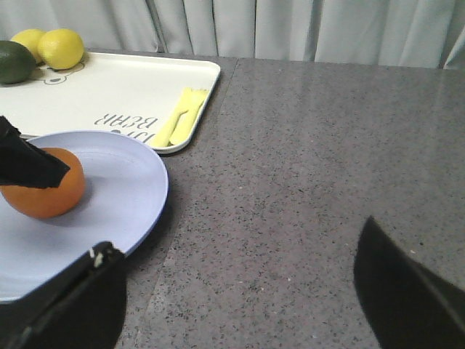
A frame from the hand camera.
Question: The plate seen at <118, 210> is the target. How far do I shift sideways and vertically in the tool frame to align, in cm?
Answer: In gripper coordinates, pointing the fingers straight at the plate seen at <118, 210> calls for a shift of 12.1 cm left and 10.4 cm down.

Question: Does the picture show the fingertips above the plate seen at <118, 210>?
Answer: No.

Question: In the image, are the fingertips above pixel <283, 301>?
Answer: Yes.

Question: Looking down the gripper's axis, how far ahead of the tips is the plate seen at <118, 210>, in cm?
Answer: Depth-wise, along the approach, the plate seen at <118, 210> lies in front of the fingers by 23.6 cm.

